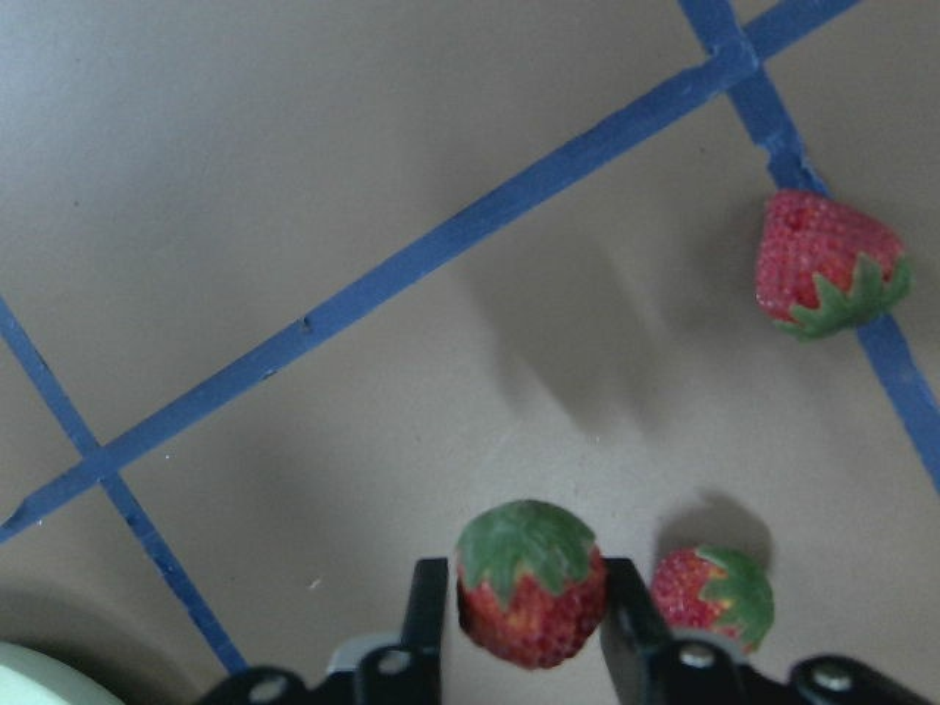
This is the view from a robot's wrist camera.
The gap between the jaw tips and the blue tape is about 9.9cm.
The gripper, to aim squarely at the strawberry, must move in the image up.
